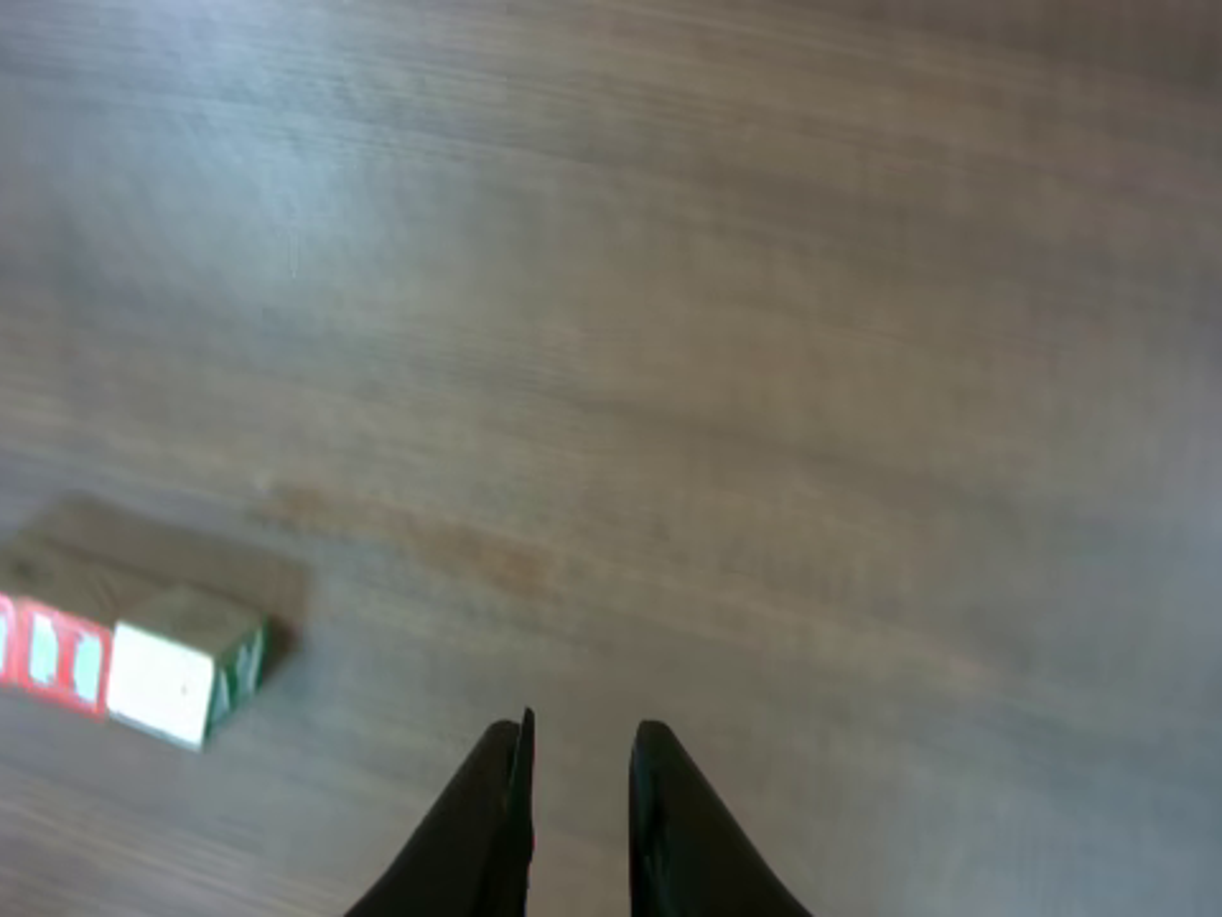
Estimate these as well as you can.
Check whether the pale bird-marked cube at (x=189, y=638) measures more than 80 mm from side to side. Reply YES or NO.
Answer: NO
